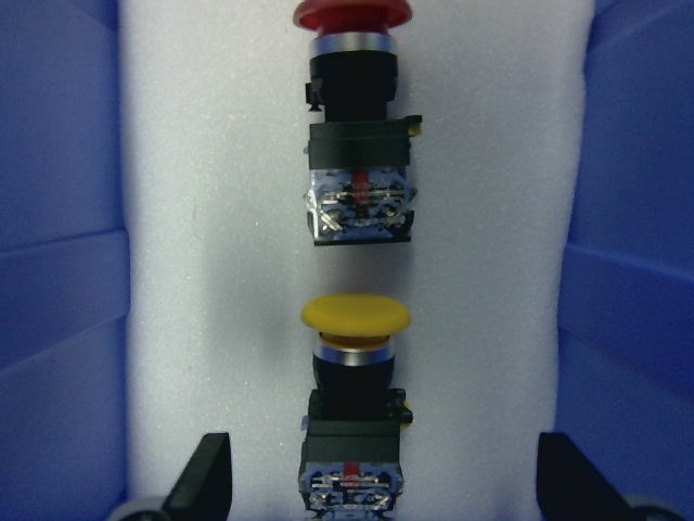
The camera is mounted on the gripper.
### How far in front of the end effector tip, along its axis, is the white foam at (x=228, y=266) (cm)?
About 4.0 centimeters.

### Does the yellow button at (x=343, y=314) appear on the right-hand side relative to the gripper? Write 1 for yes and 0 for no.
0

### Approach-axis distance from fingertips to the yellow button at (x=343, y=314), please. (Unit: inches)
Approximately 0.7 inches.

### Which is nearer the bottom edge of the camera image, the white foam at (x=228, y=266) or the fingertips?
The fingertips are closer to the bottom edge than the white foam at (x=228, y=266).

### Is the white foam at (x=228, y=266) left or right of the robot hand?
Pretty sure it's left.

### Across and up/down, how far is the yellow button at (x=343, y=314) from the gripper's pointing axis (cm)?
It's 1.5 centimeters left and 3.8 centimeters up in the gripper's frame.

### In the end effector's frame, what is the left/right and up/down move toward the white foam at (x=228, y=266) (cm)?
Aligning the claw with the white foam at (x=228, y=266) in the tool frame takes 6.0 centimeters left and 5.2 centimeters up.

